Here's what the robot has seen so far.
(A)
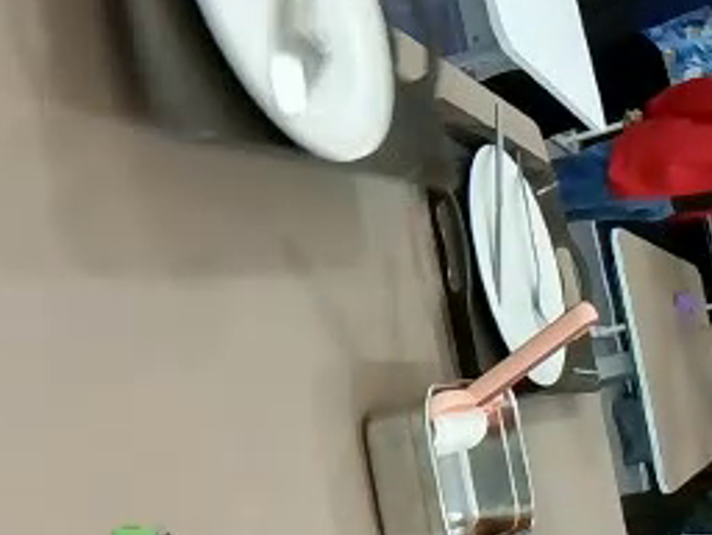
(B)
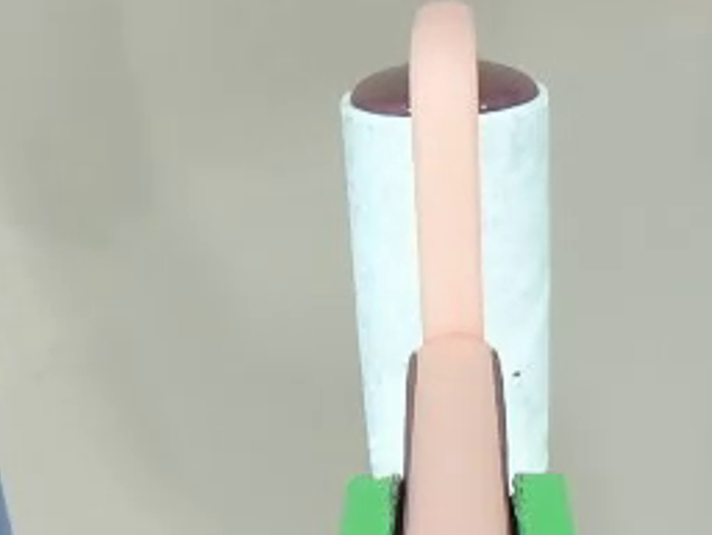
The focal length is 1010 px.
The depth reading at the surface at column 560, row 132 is 14.5 inches.
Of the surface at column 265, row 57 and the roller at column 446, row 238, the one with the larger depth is the surface at column 265, row 57.
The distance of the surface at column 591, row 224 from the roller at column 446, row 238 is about 8.4 inches.
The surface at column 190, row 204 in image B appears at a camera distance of 14.9 inches.
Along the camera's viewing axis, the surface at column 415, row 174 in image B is 7.0 inches out.
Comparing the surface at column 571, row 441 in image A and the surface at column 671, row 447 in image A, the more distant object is the surface at column 671, row 447 in image A.
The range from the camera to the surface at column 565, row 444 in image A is 43.3 inches.
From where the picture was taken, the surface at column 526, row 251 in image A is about 41.9 inches away.
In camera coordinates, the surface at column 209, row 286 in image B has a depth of 15.2 inches.
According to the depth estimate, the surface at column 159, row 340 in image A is 20.7 inches from the camera.
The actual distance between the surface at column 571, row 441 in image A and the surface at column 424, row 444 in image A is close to 19.8 inches.
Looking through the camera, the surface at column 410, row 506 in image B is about 5.4 inches away.
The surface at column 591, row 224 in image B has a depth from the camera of 14.8 inches.
